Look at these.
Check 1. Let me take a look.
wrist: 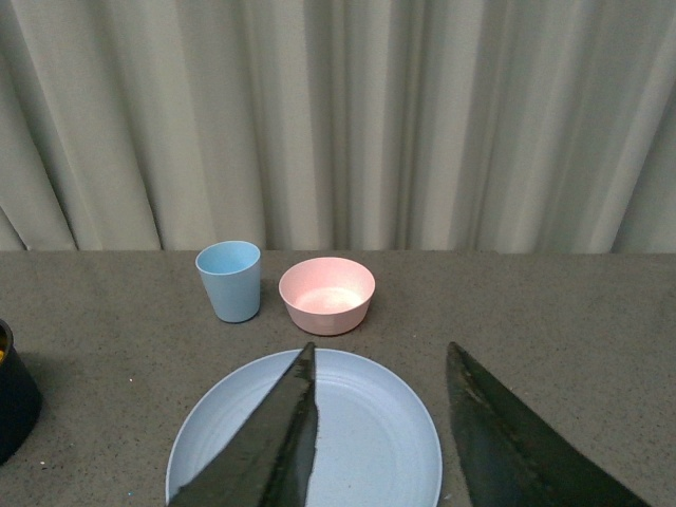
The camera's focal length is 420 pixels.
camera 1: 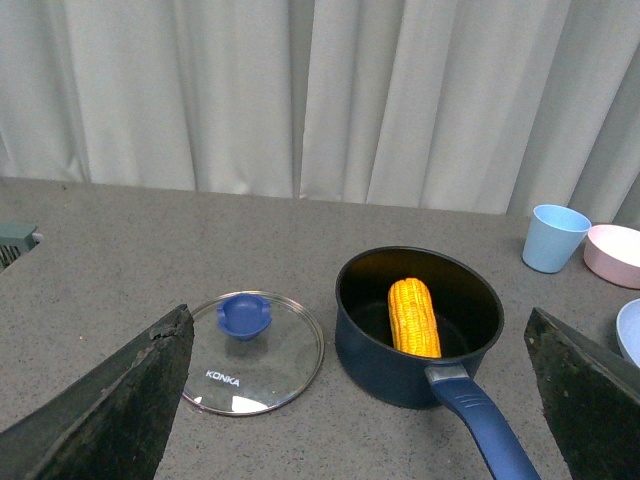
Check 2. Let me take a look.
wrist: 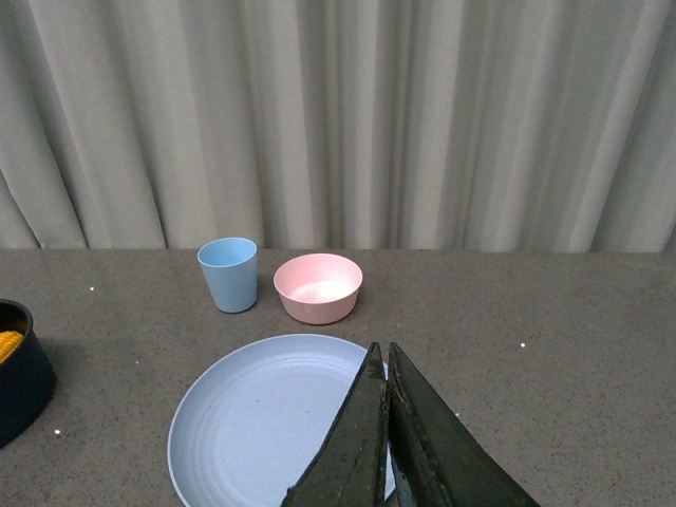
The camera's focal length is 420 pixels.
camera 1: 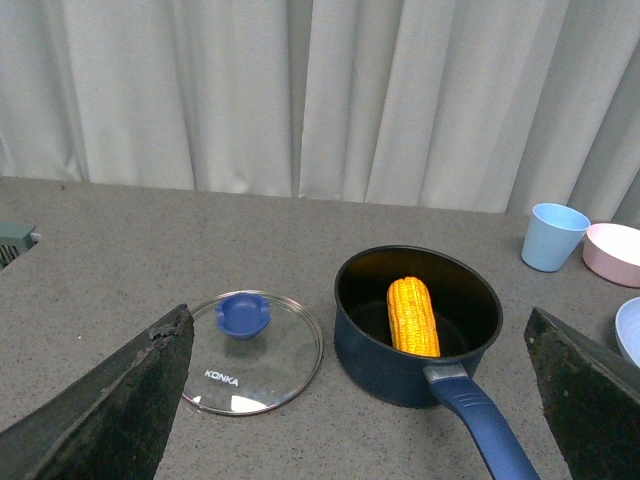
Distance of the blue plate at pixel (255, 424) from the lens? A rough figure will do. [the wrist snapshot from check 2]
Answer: 0.41 m
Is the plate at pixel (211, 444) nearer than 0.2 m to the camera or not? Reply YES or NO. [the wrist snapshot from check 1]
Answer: NO
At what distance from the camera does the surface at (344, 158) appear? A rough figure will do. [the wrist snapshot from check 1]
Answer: 0.64 m
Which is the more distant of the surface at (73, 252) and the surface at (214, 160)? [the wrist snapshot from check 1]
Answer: the surface at (73, 252)
